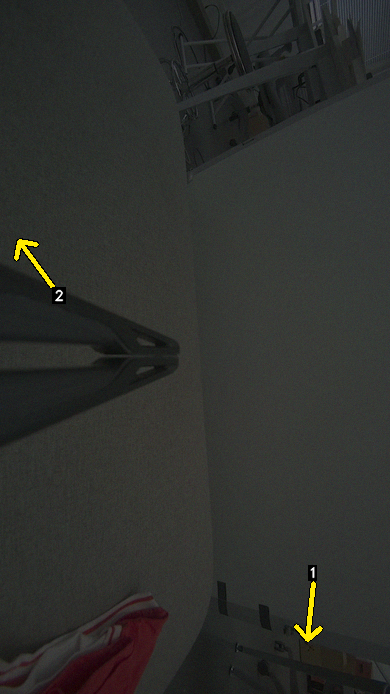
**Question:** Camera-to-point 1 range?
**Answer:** 46.9 cm

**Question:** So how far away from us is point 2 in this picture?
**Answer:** 21.2 cm

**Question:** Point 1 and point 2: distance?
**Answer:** 77.3 cm

